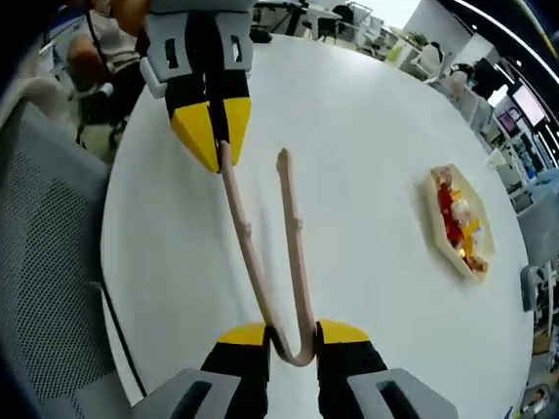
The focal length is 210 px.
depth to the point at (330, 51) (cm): 46
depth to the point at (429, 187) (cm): 23
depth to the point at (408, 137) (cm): 32
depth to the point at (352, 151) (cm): 26
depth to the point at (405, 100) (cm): 41
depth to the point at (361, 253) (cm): 19
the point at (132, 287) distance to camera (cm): 14
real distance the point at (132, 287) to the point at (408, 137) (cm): 46
